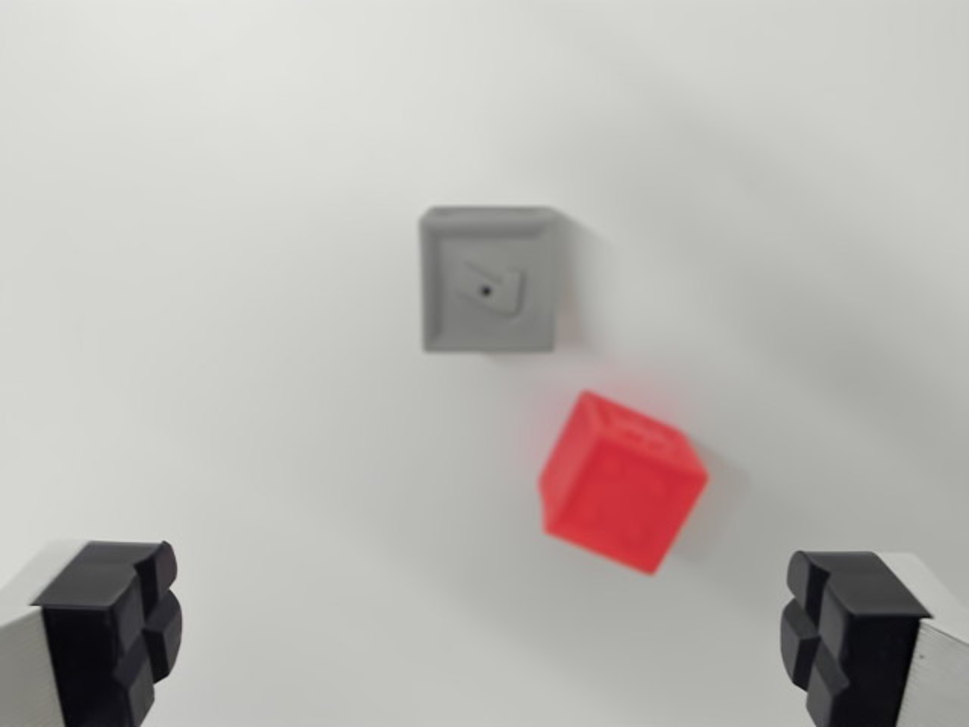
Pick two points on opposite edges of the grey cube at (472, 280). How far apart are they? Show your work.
True span ≈ 5.3 cm
Edge pixels: (423, 280), (554, 280)
Span in pixels = 554 − 423 = 131 px
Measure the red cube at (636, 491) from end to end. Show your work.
True span ≈ 6.9 cm
Edge pixels: (552, 455), (688, 513)
Span in pixels = √((688 − 552)² + (513 − 455)²) = 148 px
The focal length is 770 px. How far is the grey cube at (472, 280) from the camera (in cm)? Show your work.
Distance from the camera = focal length × true span / span in pixels = 770 × 5.3 / 131 = 31.2 cm
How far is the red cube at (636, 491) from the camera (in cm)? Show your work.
Distance from the camera = focal length × true span / span in pixels = 770 × 6.9 / 148 = 35.9 cm
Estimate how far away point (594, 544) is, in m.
0.337
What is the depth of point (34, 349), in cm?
36.7
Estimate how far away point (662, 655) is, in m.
0.415
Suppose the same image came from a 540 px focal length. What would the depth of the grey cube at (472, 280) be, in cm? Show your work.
Distance from the camera = focal length × true span / span in pixels = 540 × 5.3 / 131 = 21.8 cm
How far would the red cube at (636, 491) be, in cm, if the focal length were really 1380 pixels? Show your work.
Distance from the camera = focal length × true span / span in pixels = 1380 × 6.9 / 148 = 64.3 cm
